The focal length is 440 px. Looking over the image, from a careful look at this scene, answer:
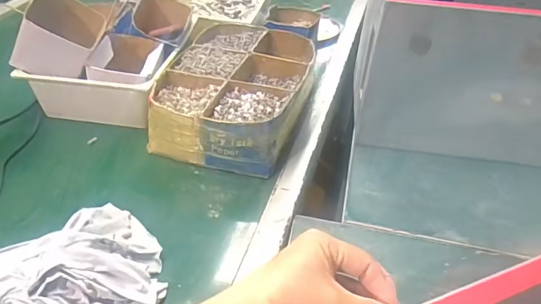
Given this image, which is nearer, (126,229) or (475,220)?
(126,229)

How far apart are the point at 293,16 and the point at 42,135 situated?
708 mm

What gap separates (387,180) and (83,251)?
0.565m

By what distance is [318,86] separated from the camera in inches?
43.48

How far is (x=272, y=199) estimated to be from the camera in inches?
30.81

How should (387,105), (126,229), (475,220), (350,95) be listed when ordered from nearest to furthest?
(126,229)
(475,220)
(387,105)
(350,95)

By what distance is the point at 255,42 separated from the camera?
3.474ft

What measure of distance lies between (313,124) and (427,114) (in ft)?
0.773

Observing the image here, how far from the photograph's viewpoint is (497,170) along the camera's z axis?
0.904 meters

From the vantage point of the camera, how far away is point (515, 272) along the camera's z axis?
1.053 ft

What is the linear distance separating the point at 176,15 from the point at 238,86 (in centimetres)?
34.6

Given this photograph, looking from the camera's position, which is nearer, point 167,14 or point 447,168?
point 447,168

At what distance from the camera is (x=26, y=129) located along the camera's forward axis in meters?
0.916

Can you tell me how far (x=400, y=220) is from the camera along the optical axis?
780mm

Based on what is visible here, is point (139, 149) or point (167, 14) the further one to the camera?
point (167, 14)

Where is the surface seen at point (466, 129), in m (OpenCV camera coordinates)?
(0.392, -0.044, 0.888)

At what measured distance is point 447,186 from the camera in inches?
34.21

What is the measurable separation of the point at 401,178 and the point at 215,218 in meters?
0.379

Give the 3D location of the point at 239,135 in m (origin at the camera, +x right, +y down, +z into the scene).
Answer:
(-0.053, -0.028, 0.779)

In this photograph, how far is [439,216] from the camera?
79.6cm

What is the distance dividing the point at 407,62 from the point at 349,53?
1.416ft

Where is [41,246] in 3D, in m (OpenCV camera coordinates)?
(-0.342, 0.141, 0.665)

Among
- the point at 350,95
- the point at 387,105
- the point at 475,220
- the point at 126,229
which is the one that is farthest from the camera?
the point at 350,95
